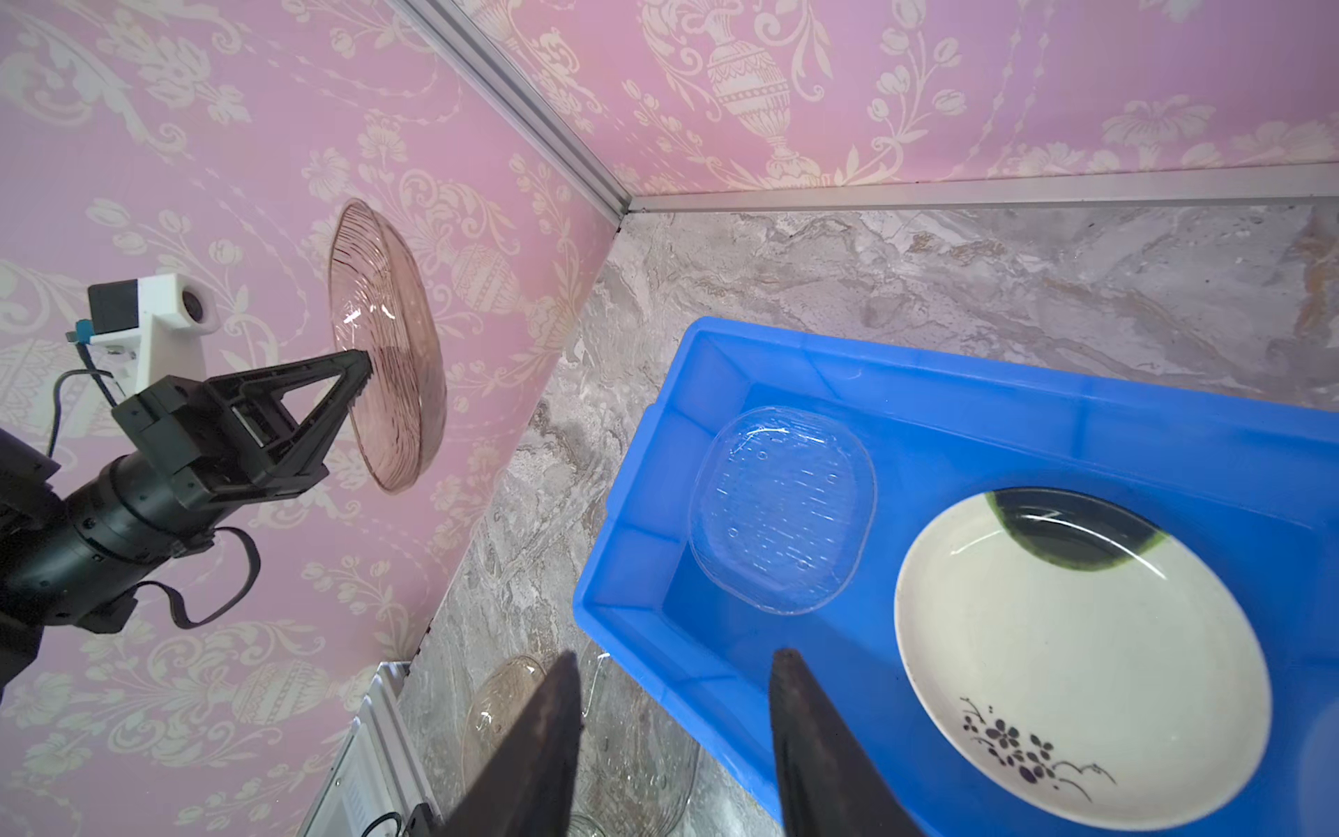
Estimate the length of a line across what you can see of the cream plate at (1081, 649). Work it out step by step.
True size ≈ 14.7 cm
Edge pixels: (1004, 787), (1160, 531)
Size in pixels = √((1160 - 1004)² + (787 - 531)²) = 300 px
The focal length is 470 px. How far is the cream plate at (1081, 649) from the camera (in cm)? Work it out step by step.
Distance = focal length × true size / size in pixels = 470 × 14.7 / 300 = 23.0 cm
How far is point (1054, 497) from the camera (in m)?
0.271
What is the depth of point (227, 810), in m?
0.588
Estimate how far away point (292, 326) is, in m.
0.516
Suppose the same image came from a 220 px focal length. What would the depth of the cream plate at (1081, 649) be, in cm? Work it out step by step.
Distance = focal length × true size / size in pixels = 220 × 14.7 / 300 = 10.8 cm
